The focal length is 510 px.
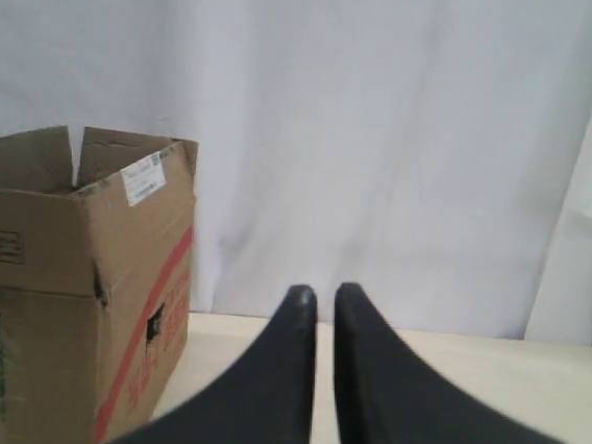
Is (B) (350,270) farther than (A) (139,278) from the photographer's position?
Yes

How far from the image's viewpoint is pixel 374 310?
0.329ft

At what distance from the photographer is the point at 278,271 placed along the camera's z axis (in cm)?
71.0

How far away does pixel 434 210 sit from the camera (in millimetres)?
693

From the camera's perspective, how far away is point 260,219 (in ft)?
2.254

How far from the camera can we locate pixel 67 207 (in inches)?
12.14

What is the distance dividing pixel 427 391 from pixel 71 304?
30.6 cm

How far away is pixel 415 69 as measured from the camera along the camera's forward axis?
0.634m

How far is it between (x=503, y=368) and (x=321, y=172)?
1.137 feet

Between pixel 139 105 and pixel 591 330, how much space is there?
2.317 feet

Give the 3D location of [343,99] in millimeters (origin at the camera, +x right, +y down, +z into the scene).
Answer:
(60, -155, 642)

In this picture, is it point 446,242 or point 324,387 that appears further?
point 446,242

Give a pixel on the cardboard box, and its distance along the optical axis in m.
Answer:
(71, 307), 0.332 m

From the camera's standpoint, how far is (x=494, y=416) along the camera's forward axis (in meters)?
0.066

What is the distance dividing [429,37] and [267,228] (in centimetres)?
31.9

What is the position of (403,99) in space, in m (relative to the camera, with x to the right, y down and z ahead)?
(0.137, -0.156, 0.645)

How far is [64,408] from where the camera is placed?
0.354m
